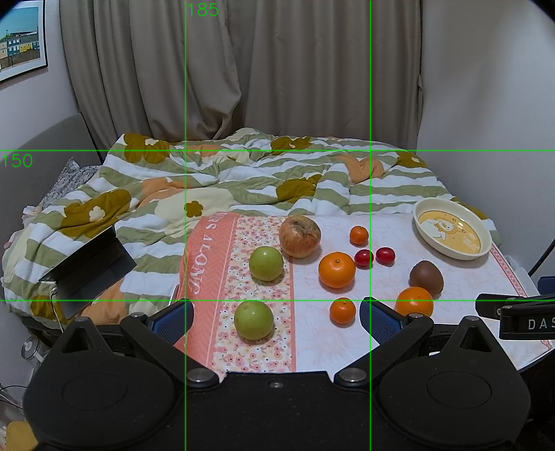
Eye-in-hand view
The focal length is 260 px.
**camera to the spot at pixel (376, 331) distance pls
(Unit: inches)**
4.7 inches.

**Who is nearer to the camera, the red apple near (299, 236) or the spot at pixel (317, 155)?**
The red apple near (299, 236).

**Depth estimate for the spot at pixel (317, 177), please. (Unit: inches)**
40.6 inches.

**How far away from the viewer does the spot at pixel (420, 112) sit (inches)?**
49.6 inches.

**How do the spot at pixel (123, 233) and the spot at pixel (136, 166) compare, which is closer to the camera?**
The spot at pixel (123, 233).

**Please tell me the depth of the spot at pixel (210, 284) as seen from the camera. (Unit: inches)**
16.1 inches.

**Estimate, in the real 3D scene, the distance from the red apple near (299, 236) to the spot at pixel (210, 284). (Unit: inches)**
6.4 inches.

